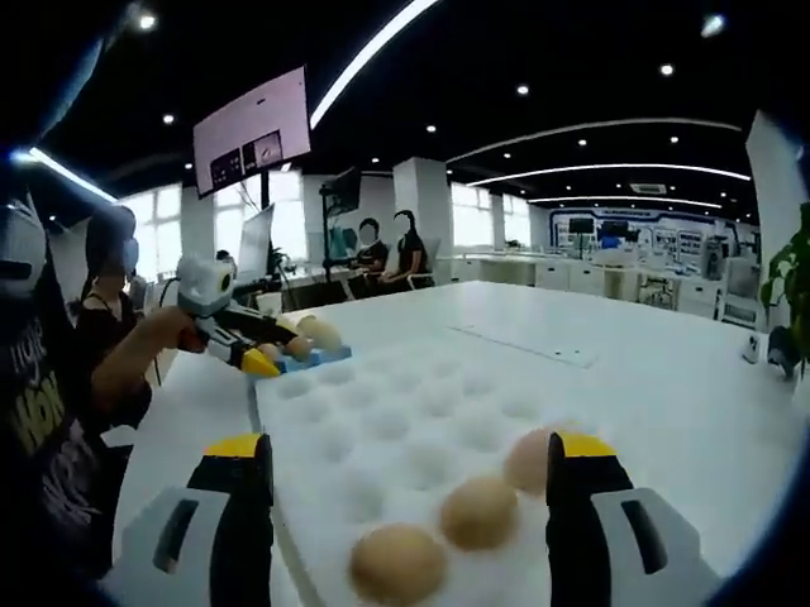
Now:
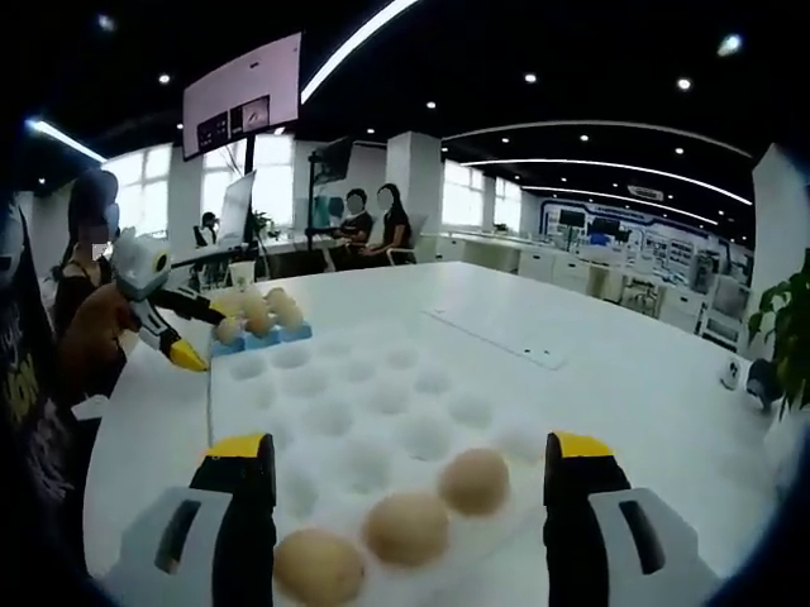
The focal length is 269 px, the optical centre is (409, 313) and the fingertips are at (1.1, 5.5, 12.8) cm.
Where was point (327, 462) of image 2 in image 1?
[388, 465]
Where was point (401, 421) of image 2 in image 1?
[455, 423]
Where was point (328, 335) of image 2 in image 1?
[367, 354]
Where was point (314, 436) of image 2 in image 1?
[372, 443]
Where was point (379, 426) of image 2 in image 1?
[434, 429]
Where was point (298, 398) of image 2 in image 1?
[350, 410]
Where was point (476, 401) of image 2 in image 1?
[520, 400]
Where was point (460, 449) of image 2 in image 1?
[515, 442]
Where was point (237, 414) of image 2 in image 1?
[288, 428]
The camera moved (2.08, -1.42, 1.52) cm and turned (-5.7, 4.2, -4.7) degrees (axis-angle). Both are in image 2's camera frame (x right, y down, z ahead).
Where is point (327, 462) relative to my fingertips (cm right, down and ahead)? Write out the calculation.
In image 1: (388, 465)
Lens distortion: too large to triangulate
Depth by eye: about 15.0 cm
Right of the camera: about -5.4 cm
Down from the camera: about 9.7 cm
From the fingertips = (right, down, depth) - fingertips = (-5.4, 9.7, 15.0) - (1.1, 5.5, 12.8) = (-6.5, 4.2, 2.2) cm
Would the fingertips close on that exact spot? no
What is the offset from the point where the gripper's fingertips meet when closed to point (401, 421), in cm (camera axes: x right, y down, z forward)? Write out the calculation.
In image 1: (455, 423)
Lens distortion: small
Without the rotation = (455, 423) rotated by (5.7, -4.2, 4.7) degrees = (426, 395)
Parallax in y = 395 - 421 = -26 px
Pixels from centre = 395 - 313 = 82 px
Depth = (focal length * move down - pixels from centre * move ahead) / parallax = (269 * (-1.42) - 82 * 1.52) / (-26) = (-381.98 - 124.64) / (-26) = -506.62 / (-26) = 19.5 cm
Right of the camera: about -0.6 cm
Down from the camera: about 8.3 cm
From the fingertips = (right, down, depth) - fingertips = (-0.6, 8.3, 19.5) - (1.1, 5.5, 12.8) = (-1.7, 2.8, 6.7) cm
Would the fingertips close on that exact spot? no
